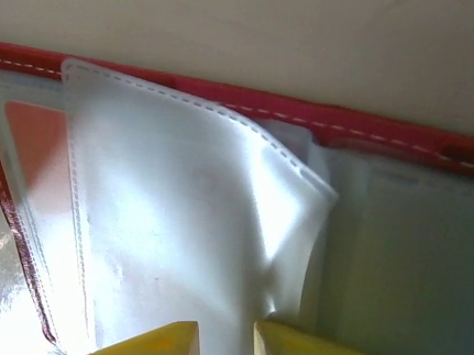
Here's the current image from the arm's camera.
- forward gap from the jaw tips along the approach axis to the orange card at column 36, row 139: 2.4 centimetres
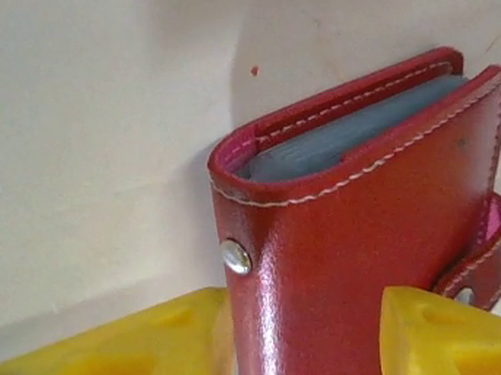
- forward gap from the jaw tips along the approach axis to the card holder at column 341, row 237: 1.0 centimetres
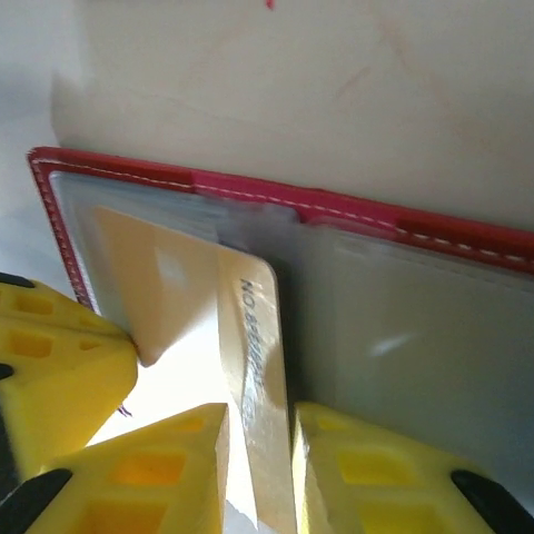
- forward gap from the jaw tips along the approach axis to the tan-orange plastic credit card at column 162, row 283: 1.6 centimetres
